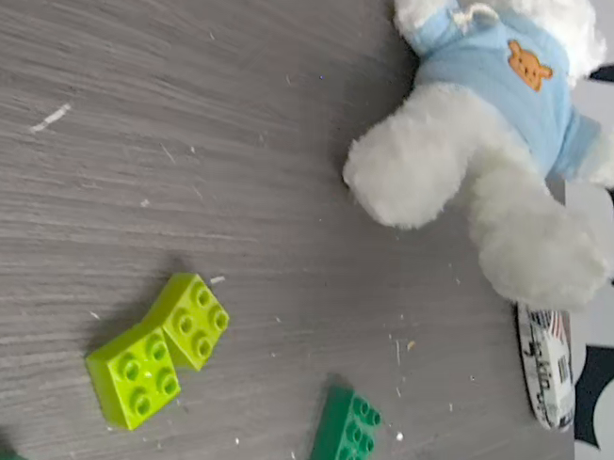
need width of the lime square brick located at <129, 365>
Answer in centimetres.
A grasp on the lime square brick located at <129, 365> requires a jaw opening of about 3.6 centimeters.
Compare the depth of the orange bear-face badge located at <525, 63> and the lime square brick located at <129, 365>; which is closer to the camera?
Between the orange bear-face badge located at <525, 63> and the lime square brick located at <129, 365>, the lens is nearest to the lime square brick.
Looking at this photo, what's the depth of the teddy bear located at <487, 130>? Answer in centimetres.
The range from the camera to the teddy bear located at <487, 130> is 44.6 centimeters.
